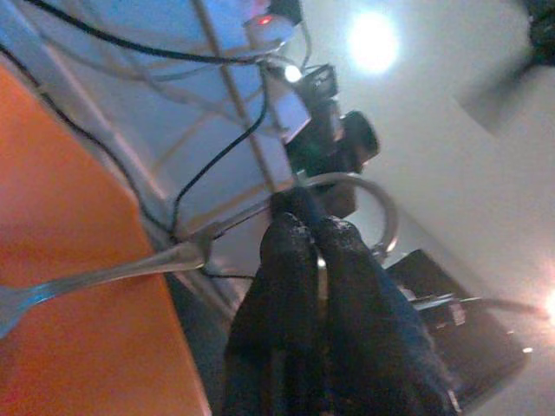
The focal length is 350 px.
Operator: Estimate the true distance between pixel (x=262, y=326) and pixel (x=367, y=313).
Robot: 1.9 cm
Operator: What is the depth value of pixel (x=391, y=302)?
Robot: 6.4 cm
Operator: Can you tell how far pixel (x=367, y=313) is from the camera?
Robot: 6.2 cm
